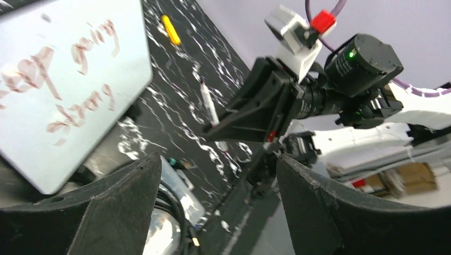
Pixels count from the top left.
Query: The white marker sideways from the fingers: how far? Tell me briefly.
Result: Should be 8 millimetres left.
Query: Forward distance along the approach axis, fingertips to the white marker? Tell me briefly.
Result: It's 117 millimetres.
